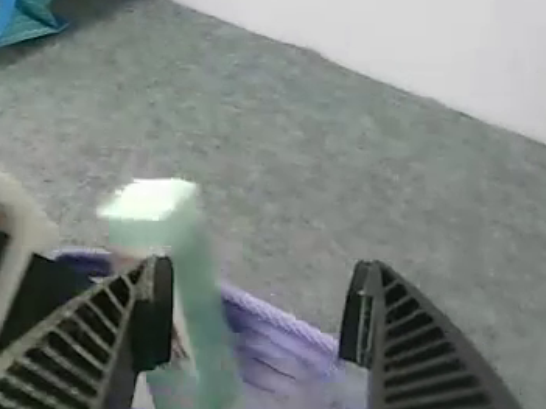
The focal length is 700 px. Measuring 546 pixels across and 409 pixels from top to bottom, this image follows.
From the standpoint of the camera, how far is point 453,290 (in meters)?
0.41

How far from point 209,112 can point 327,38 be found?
0.395 ft

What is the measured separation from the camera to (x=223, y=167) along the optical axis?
480 mm

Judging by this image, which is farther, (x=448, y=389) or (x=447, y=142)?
(x=447, y=142)

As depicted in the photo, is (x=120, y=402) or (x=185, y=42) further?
(x=185, y=42)

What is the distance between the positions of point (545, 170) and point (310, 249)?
0.576ft

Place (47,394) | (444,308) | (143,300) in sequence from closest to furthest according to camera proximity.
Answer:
1. (47,394)
2. (143,300)
3. (444,308)

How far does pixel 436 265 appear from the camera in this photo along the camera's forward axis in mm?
426

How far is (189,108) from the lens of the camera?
523mm

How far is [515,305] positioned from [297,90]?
226 millimetres

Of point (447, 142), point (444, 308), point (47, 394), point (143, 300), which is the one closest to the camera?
point (47, 394)

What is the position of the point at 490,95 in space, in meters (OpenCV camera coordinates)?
(0.157, -0.079, 0.510)

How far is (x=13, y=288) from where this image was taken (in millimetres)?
135

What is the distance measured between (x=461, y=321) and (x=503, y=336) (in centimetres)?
2.2

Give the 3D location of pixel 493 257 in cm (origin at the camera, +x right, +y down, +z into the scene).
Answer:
(13.2, 3.1, 43.2)

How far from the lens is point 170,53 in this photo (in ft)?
1.88

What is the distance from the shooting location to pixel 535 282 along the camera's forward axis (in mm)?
419

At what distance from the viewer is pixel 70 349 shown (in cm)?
10.2

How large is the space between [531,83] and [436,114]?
0.07 meters

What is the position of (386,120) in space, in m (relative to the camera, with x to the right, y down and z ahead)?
(0.083, -0.062, 0.516)

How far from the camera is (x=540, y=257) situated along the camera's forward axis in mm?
432

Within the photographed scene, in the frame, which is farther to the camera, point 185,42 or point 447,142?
point 185,42

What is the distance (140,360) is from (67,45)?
1.666 feet
